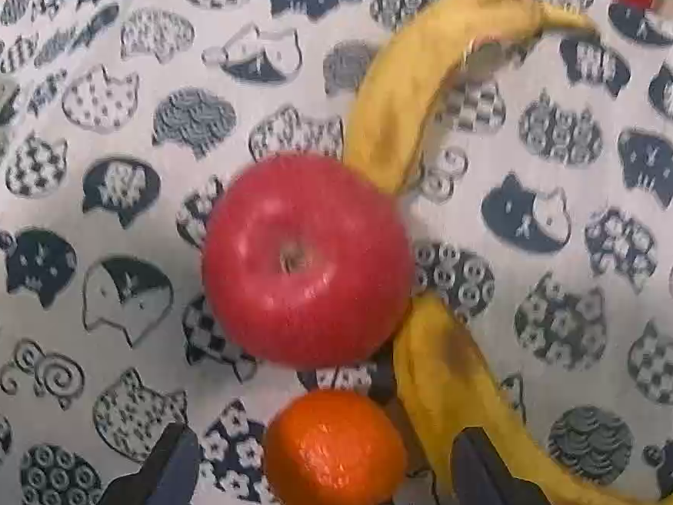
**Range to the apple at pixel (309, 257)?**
133 millimetres.

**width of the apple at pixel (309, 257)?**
65 millimetres.

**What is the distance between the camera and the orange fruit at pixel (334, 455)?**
140 millimetres.

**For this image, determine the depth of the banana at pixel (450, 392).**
150 millimetres.

